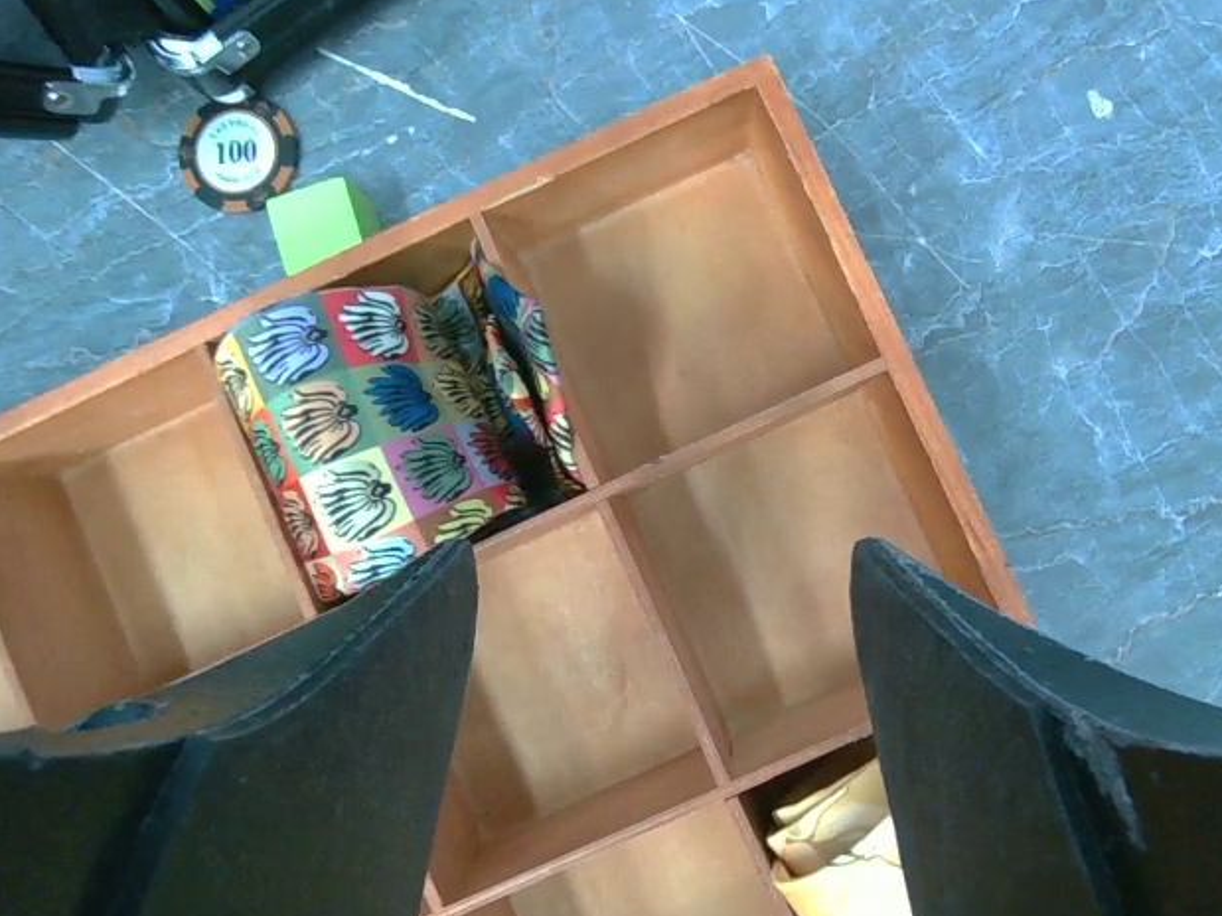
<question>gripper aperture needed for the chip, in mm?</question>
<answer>40 mm.</answer>
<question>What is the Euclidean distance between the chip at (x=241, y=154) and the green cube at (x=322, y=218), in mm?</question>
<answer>51 mm.</answer>
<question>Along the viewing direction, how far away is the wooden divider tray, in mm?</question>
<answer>266 mm.</answer>
